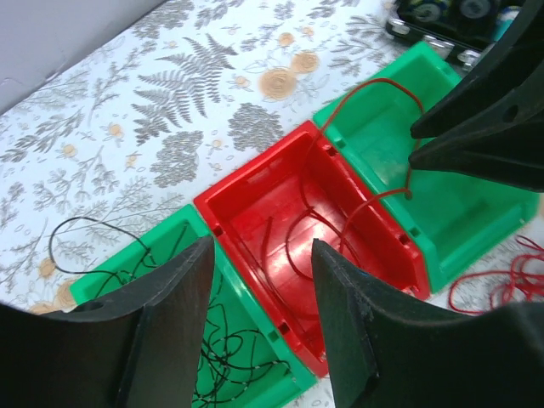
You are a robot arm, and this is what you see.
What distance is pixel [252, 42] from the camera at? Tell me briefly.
38.9 cm or so.

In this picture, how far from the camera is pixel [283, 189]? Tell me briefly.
Roughly 34.3 cm from the viewpoint.

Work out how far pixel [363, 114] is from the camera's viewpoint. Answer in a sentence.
I'd estimate 32.9 cm.

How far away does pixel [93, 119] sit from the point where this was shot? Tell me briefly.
About 38.5 cm from the camera.

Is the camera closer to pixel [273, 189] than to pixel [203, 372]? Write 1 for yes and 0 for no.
0

